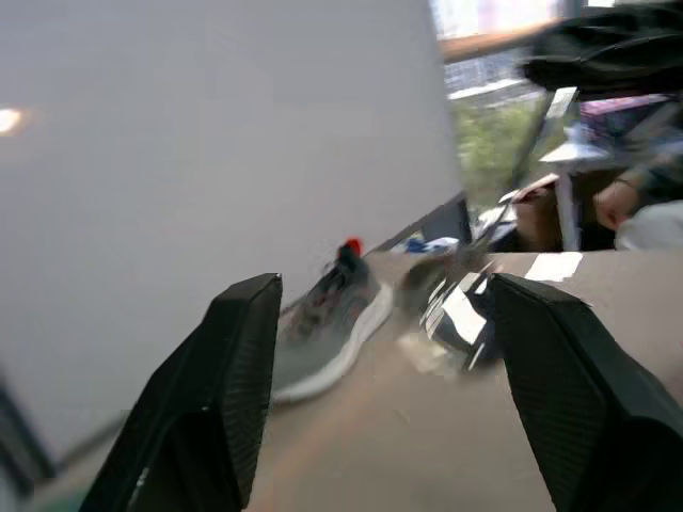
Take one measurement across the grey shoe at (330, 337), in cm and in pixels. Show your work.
True size ≈ 10.2 cm
Edge pixels: (295, 311), (356, 356)
Size in the image = √((356 − 295)² + (356 − 311)²) = 76 px
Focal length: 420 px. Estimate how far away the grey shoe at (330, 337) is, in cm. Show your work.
Depth = focal length × true size / size in the image = 420 × 10.2 / 76 = 56.4 cm
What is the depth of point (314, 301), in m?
0.567
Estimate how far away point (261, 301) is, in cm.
8.5
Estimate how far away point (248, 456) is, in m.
0.072
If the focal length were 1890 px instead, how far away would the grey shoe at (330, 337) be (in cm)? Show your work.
Depth = focal length × true size / size in the image = 1890 × 10.2 / 76 = 253.7 cm
